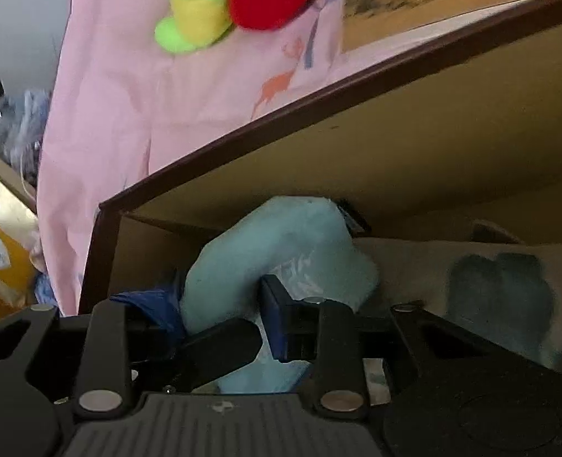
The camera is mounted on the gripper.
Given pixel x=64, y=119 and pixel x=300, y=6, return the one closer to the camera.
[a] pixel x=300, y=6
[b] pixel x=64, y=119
[a]
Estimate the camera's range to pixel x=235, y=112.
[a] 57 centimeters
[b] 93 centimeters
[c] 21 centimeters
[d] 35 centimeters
[d]
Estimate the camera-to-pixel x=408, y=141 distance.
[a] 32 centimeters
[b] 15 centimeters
[b]
